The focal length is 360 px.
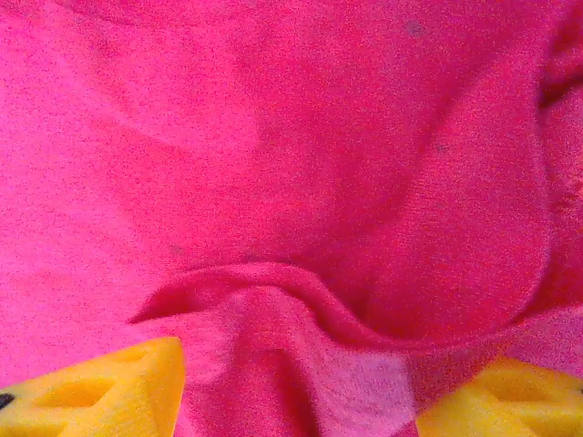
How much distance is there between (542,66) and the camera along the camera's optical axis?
0.239 ft

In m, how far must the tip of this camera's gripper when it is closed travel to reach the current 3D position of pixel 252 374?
0.02

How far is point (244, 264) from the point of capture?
4.44 inches

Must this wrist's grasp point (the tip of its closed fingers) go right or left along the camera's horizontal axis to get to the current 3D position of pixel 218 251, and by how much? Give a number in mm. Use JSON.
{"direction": "left", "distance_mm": 24}

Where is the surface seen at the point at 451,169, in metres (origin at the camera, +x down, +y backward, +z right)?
(-0.011, -0.080, 0.037)

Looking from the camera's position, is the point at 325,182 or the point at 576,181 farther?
the point at 325,182

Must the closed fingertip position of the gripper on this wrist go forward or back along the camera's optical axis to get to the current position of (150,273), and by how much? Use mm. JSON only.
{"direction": "forward", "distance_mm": 41}

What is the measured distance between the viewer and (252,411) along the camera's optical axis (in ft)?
0.35

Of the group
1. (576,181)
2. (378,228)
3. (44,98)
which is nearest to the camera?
(576,181)

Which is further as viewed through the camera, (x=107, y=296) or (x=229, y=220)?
(x=107, y=296)

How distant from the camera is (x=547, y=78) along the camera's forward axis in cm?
7.4

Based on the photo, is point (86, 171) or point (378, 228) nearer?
point (378, 228)

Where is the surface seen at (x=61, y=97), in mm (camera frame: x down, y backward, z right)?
(-43, -126, -80)

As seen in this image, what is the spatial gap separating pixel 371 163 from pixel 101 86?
9.0 centimetres

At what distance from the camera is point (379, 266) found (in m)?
0.10

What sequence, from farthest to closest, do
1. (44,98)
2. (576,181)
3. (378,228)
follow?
(44,98)
(378,228)
(576,181)

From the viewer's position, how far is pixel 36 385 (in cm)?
6.7

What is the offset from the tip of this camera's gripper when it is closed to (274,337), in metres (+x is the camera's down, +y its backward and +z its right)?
(-0.001, -0.011, -0.005)

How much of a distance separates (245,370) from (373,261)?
50 mm

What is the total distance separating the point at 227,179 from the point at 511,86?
76 mm

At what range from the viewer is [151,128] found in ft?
0.38

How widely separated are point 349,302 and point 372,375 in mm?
26

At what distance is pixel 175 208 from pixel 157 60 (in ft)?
0.15

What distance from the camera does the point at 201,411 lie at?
0.11m

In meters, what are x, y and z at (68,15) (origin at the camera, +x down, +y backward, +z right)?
(-0.065, -0.113, -0.070)

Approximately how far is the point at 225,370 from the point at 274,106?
0.253 ft

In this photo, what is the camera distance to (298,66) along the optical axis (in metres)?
0.09
